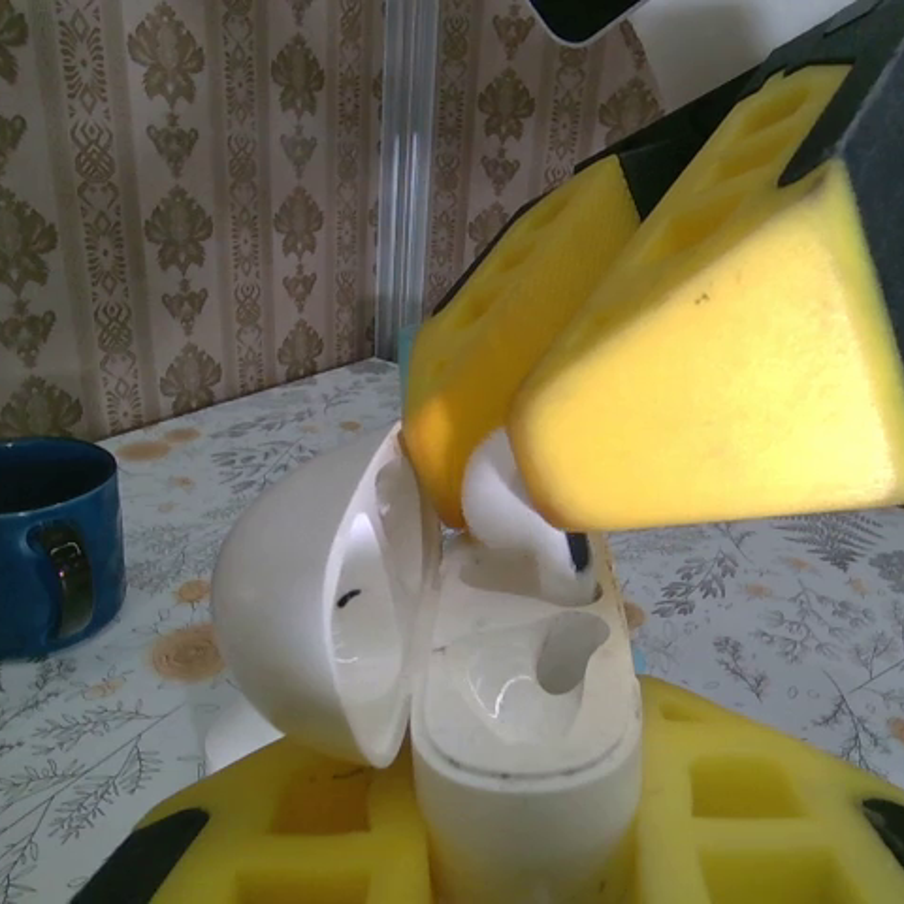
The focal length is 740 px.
| grip width for the lid @ (328, 564) | 19 millimetres |
| nearer the camera, the dark blue cup @ (17, 541) or the lid @ (328, 564) | the lid |
| max dimension of the lid @ (328, 564) | 28 millimetres |
